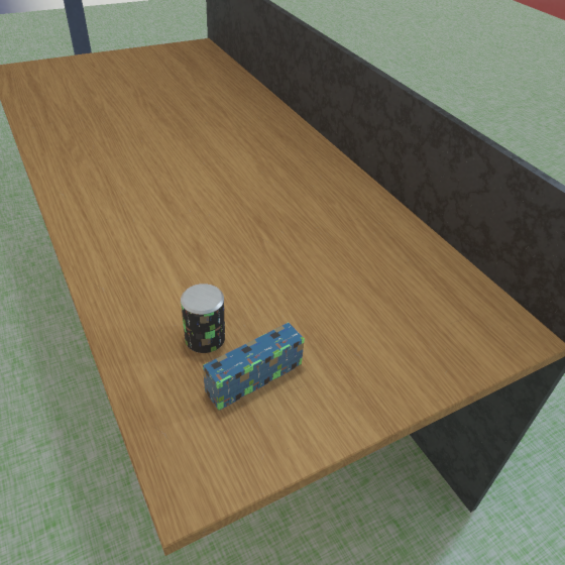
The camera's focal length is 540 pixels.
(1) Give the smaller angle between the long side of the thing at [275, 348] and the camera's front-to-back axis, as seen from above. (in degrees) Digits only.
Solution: 51
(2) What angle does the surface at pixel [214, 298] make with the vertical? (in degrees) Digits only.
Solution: 89
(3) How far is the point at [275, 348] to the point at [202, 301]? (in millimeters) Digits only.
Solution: 149
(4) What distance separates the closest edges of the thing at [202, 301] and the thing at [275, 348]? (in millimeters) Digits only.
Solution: 65
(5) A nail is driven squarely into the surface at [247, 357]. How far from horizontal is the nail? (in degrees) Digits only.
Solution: 90
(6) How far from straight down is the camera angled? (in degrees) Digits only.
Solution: 47
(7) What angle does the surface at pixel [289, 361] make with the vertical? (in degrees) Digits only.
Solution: 0
